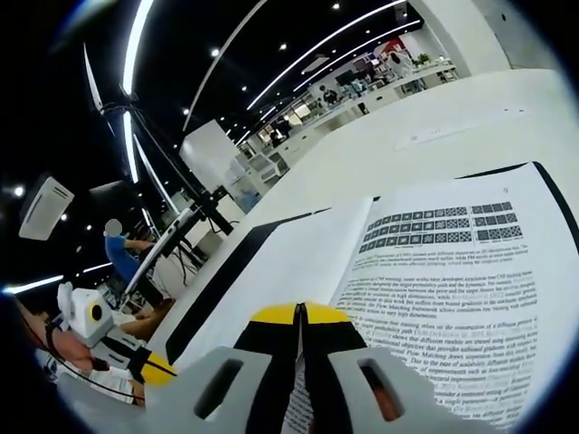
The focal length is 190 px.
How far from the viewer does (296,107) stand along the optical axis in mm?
4808

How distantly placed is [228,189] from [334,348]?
4.298 meters

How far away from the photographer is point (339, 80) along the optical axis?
4246 millimetres

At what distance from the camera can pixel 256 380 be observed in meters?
0.043

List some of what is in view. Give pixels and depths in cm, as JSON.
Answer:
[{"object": "printed page", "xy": [453, 271], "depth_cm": 8.2}, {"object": "blank page", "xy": [290, 262], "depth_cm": 21.5}]

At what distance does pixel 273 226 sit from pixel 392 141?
0.935 feet

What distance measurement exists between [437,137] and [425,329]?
28.1cm

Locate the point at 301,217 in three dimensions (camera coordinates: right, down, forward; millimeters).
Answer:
(8, -6, 305)

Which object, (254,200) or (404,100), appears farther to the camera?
(254,200)

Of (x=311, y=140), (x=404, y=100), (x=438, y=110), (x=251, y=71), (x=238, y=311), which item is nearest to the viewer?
(x=238, y=311)

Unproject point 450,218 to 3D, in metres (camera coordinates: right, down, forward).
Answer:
(0.114, -0.002, 0.109)

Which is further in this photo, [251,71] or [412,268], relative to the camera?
[251,71]

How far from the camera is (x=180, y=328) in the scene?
256 mm

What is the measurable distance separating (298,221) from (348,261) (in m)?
0.151

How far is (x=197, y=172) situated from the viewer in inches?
169.06

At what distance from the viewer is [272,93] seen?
4.755 meters

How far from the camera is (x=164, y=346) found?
23.6 cm

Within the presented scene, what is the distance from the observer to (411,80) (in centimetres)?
135.0
